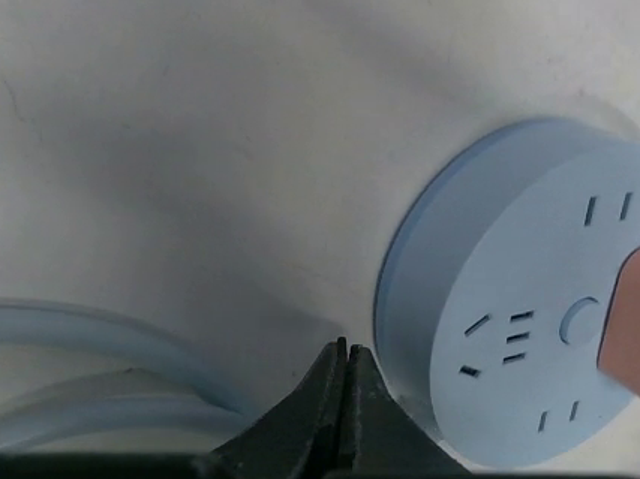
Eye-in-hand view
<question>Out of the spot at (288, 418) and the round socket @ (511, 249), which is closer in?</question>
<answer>The spot at (288, 418) is the nearer one.</answer>
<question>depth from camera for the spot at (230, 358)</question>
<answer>I'd say 15.1 cm.</answer>
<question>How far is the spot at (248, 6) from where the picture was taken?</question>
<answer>12.4 cm, roughly.</answer>
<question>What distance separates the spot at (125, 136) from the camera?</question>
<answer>The camera is 12.4 cm from the spot at (125, 136).</answer>
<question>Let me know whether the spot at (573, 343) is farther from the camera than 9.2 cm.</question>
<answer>yes</answer>
